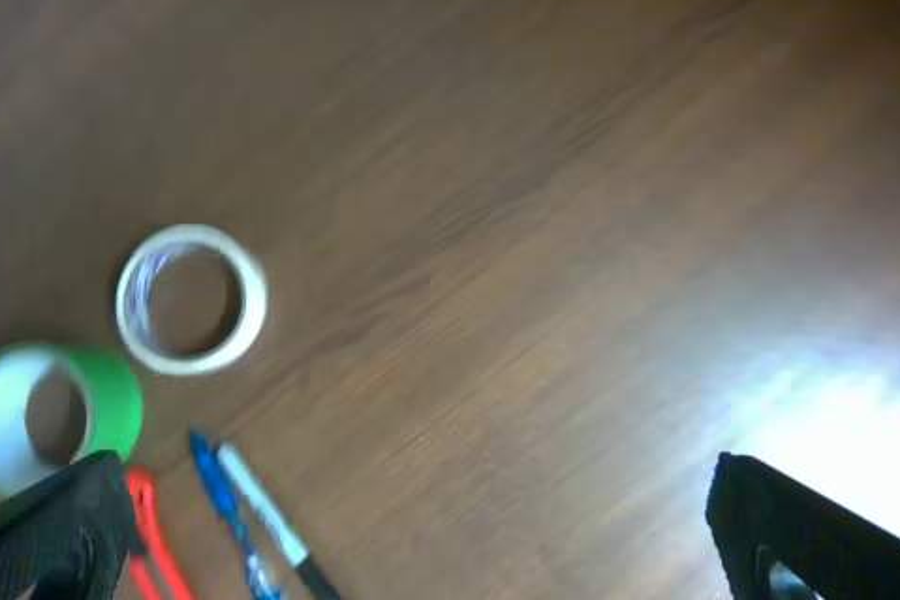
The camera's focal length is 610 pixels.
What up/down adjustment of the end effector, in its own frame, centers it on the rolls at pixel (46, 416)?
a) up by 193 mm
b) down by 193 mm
b
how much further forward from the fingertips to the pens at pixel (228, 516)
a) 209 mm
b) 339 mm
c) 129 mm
a
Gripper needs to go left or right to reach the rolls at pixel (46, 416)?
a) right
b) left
b
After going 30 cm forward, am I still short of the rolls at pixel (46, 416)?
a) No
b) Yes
a
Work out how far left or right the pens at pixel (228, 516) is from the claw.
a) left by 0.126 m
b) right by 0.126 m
a
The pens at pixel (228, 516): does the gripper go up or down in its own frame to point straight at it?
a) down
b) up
a
